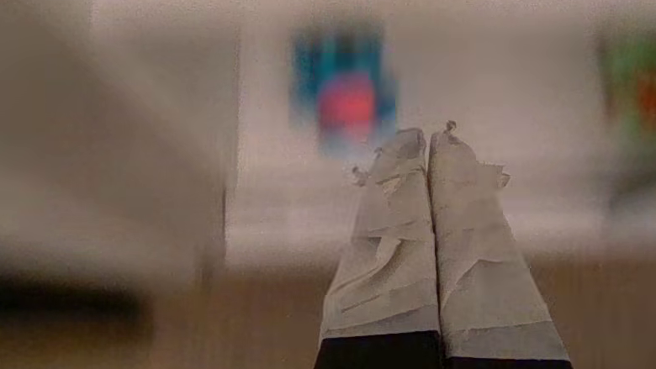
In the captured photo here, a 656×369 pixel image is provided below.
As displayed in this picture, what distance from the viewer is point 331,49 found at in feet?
2.558

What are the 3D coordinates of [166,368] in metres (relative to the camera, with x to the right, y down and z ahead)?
(-0.235, 0.270, 0.828)

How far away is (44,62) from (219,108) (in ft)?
1.203

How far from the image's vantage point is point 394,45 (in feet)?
2.732

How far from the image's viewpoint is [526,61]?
800 mm

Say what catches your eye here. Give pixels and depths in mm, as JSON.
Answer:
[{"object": "blue toy", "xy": [344, 88], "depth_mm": 765}]

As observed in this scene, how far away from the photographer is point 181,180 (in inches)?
22.31

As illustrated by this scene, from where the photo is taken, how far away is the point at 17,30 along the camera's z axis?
0.298 metres

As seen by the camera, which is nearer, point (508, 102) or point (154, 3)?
point (154, 3)

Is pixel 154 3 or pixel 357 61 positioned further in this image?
pixel 357 61

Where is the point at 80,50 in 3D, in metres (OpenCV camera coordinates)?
(-0.154, -0.084, 0.353)

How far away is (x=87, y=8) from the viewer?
34.0 centimetres

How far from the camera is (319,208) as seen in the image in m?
0.797

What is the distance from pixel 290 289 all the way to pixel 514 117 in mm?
418

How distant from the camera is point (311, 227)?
0.791 m

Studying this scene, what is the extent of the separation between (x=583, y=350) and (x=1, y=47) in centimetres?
77.8

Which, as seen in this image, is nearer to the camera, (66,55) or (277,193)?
(66,55)

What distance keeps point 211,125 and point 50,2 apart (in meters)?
0.341
